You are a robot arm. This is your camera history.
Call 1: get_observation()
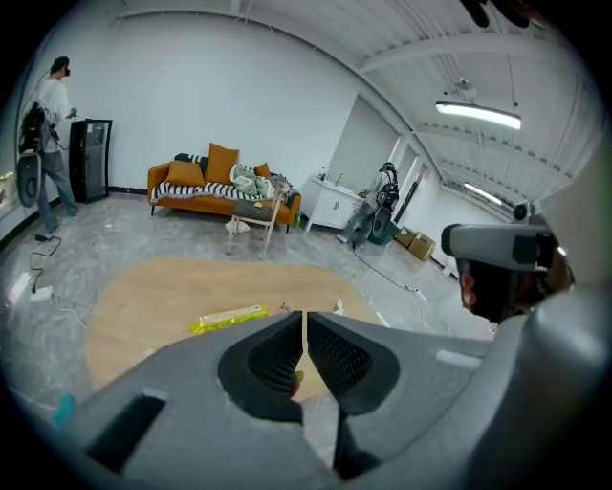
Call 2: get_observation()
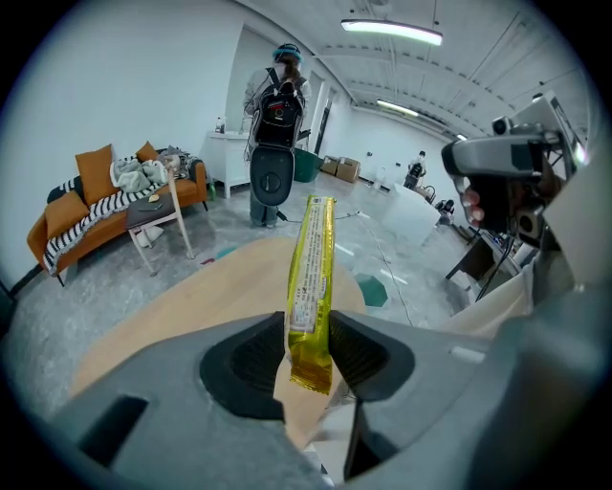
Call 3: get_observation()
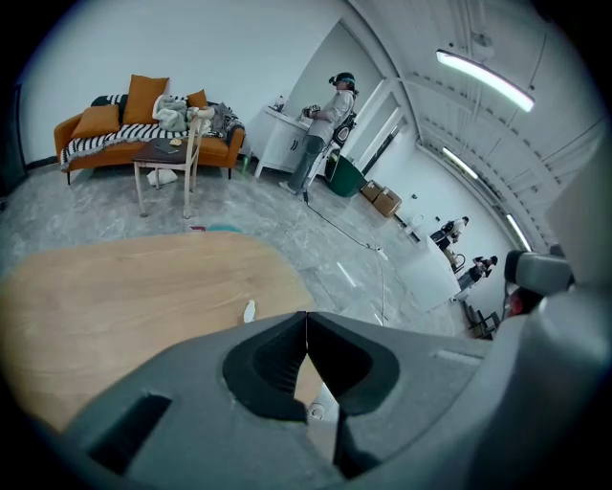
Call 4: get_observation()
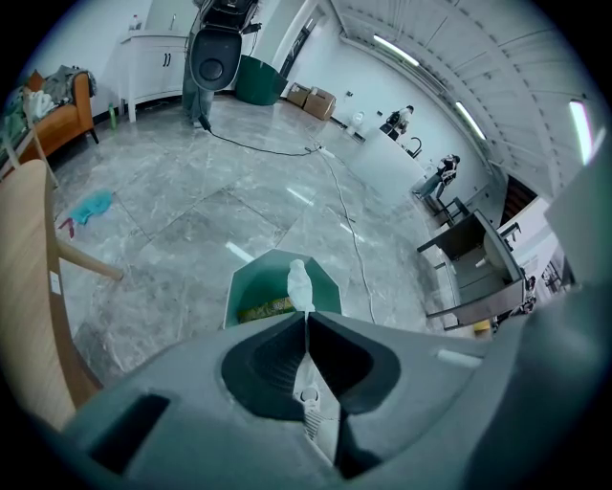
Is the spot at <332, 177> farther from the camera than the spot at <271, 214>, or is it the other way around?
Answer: I think the spot at <332, 177>.
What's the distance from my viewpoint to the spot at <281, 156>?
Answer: Approximately 1.07 meters.
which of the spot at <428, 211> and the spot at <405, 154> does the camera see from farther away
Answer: The spot at <428, 211> is further.
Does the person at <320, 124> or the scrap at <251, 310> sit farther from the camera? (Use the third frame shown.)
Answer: It's the person.
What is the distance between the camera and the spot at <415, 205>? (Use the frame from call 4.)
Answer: 2.58 meters.
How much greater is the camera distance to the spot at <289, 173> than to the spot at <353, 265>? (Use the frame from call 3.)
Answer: The spot at <289, 173> is 0.89 meters farther back.
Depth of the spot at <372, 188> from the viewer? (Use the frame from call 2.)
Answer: I'd estimate 4.39 meters.
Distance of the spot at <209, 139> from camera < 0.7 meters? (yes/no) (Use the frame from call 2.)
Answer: No
